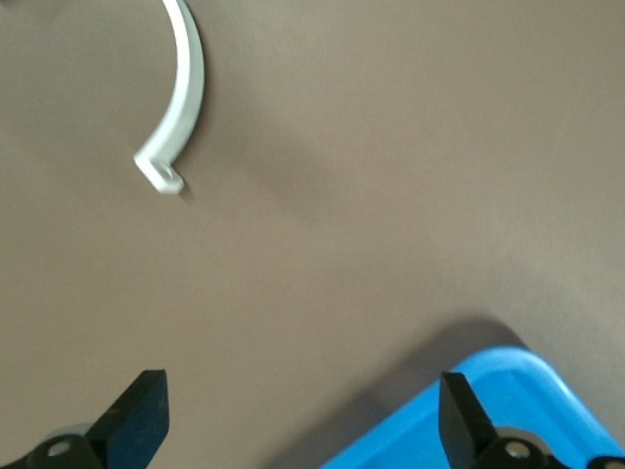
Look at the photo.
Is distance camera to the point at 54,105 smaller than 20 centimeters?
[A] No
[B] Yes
[A] No
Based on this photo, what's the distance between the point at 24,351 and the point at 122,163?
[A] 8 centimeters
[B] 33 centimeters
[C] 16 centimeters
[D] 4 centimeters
[C] 16 centimeters
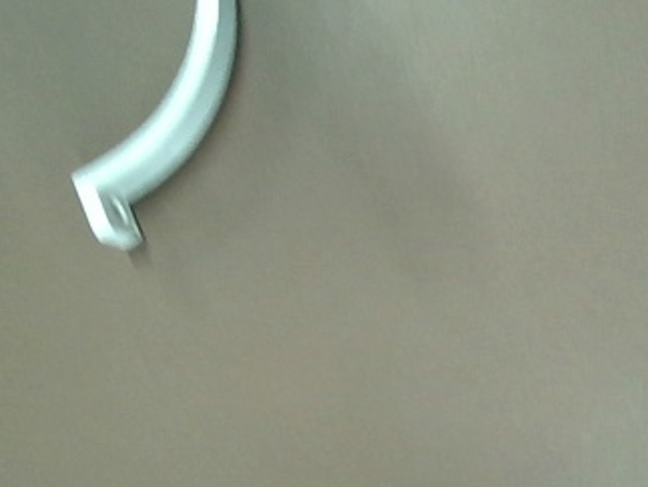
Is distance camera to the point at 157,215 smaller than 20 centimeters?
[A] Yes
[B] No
[B] No
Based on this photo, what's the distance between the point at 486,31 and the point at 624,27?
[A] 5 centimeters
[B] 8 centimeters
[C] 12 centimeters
[A] 5 centimeters
